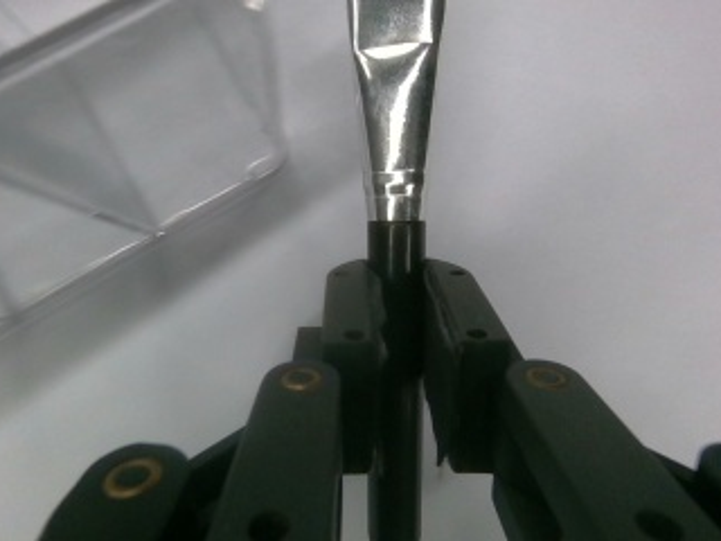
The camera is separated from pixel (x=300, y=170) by 13.3 centimeters.
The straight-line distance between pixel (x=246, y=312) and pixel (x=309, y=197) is 3.5 centimeters.
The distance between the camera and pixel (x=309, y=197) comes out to 13.3 centimeters.
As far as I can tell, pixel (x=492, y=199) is 13.8 centimeters from the camera.
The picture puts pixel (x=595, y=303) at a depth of 14.0 centimeters.
